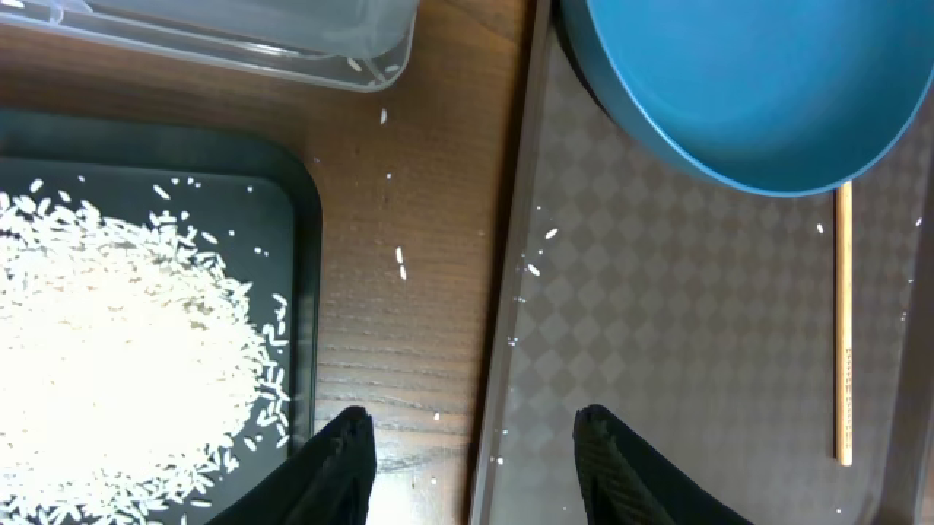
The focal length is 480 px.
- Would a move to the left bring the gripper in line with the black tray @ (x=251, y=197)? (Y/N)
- Y
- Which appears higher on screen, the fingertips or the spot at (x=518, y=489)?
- the fingertips
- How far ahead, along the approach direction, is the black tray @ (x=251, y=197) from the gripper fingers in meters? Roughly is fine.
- around 0.11 m
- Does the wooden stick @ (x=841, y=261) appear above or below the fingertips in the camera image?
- above
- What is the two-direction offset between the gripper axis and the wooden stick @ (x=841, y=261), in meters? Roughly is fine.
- 0.22 m to the right; 0.05 m down
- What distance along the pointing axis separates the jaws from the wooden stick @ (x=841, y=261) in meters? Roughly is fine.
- around 0.18 m
